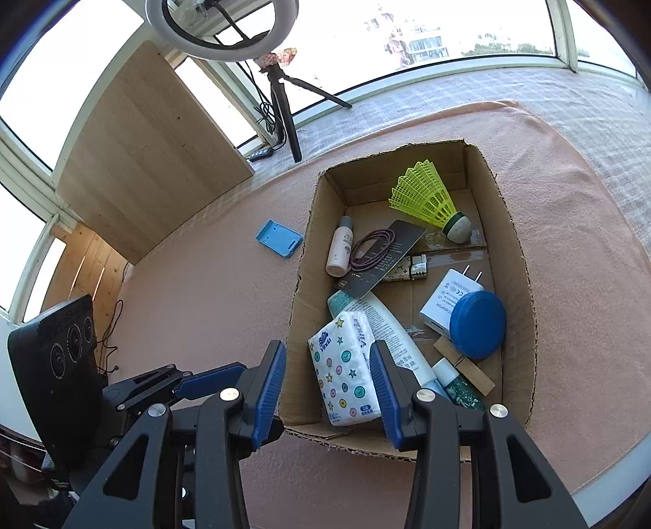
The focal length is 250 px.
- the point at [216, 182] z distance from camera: 0.465 meters.
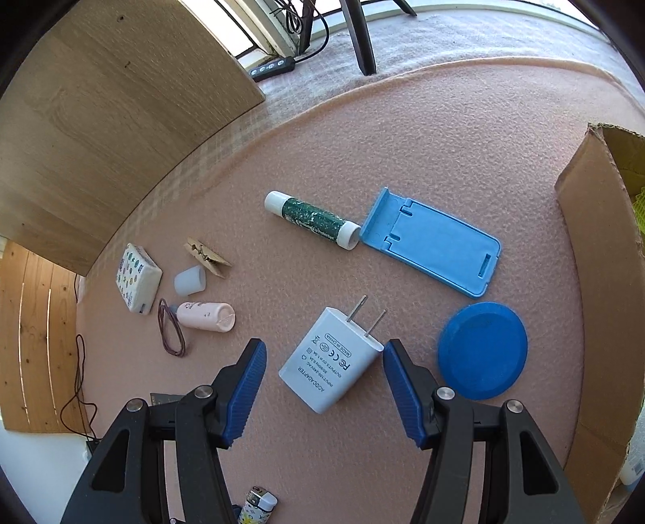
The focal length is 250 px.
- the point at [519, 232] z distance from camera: 0.107 meters.
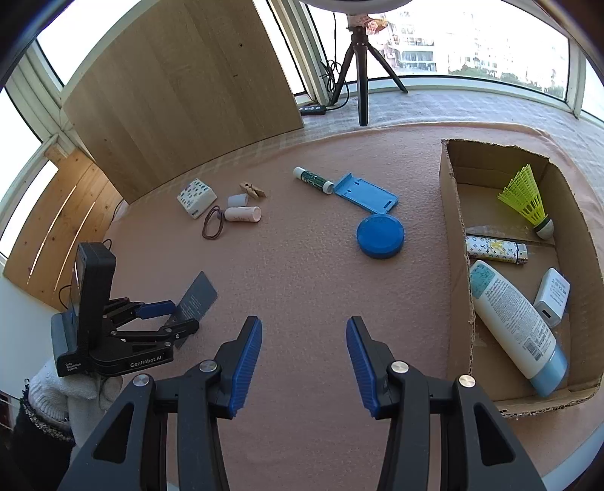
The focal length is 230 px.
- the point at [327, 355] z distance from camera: 0.197 meters.
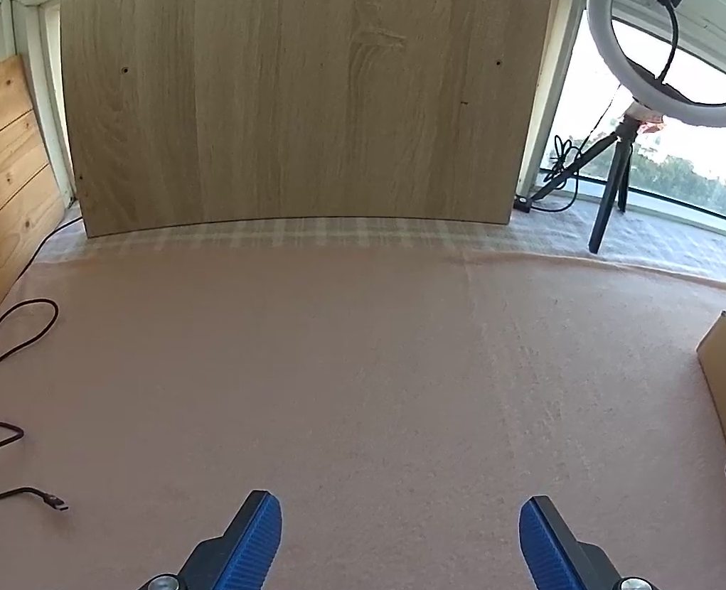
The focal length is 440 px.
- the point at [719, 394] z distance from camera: 0.341 meters.
